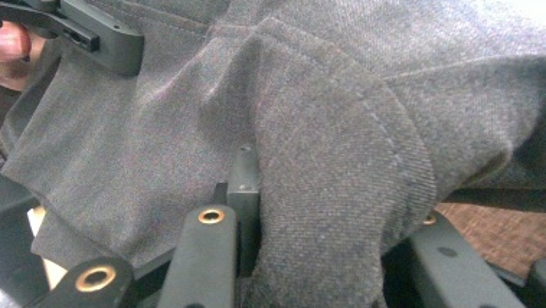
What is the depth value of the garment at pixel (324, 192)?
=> The camera is 2.6 in from the garment at pixel (324, 192).
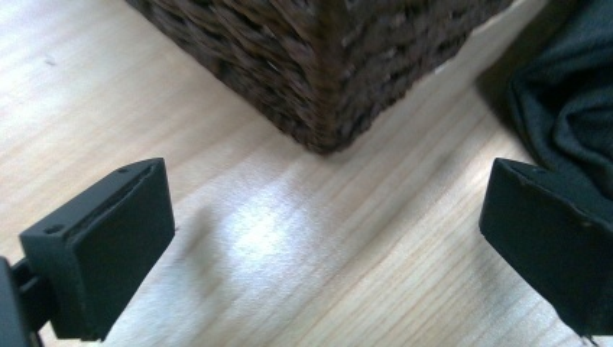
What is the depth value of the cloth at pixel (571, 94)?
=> The camera is 4.2 in from the cloth at pixel (571, 94).
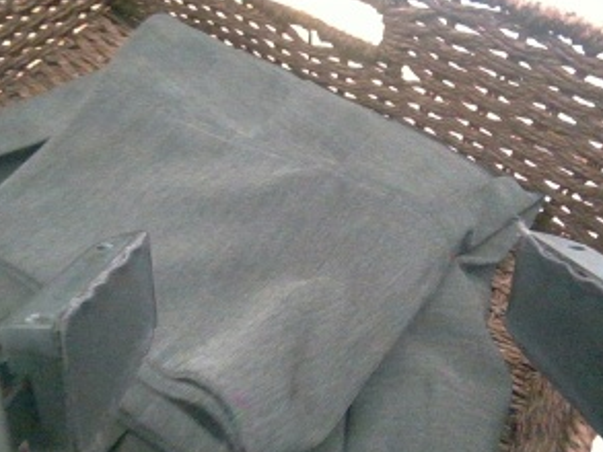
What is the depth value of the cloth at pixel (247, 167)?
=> The camera is 8.8 in from the cloth at pixel (247, 167).
